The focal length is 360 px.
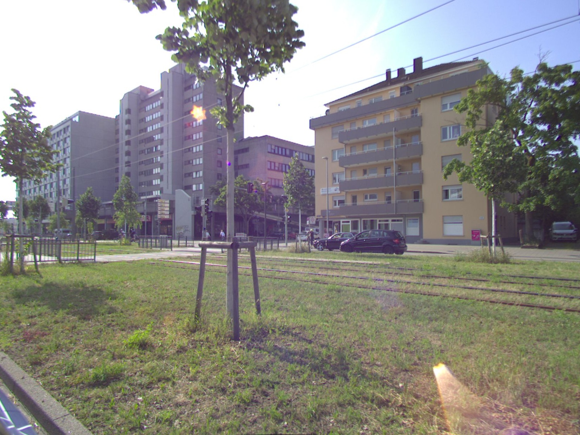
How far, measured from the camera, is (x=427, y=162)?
116ft

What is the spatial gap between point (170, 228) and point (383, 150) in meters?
52.5

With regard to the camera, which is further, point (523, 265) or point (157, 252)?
point (157, 252)

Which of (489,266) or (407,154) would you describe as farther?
(407,154)

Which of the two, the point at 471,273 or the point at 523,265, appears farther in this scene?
the point at 523,265

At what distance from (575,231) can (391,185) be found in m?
15.9

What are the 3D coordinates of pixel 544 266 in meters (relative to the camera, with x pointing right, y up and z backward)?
(9.23, -1.74, -13.35)

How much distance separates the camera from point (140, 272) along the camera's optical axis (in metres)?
12.2

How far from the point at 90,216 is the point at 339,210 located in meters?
28.6

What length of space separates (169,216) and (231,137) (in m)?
62.9

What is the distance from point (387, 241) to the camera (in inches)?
854

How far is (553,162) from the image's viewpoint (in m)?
24.7

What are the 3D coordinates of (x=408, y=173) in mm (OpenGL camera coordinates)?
(12329, 4471, -37918)

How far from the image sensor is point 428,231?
35.1 metres

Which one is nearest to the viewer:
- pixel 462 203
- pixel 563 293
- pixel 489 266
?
pixel 563 293

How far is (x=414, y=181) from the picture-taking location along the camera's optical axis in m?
35.9

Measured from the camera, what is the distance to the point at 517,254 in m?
14.9

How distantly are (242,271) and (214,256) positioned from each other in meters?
8.26

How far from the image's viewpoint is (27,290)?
290 inches

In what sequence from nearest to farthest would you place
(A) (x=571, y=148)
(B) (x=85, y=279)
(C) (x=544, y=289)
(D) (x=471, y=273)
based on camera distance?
(C) (x=544, y=289), (B) (x=85, y=279), (D) (x=471, y=273), (A) (x=571, y=148)

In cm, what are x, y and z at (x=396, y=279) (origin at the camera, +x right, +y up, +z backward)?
(296, -168, -1017)

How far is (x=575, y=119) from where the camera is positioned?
2504 centimetres

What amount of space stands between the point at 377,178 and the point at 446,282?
31.7 m
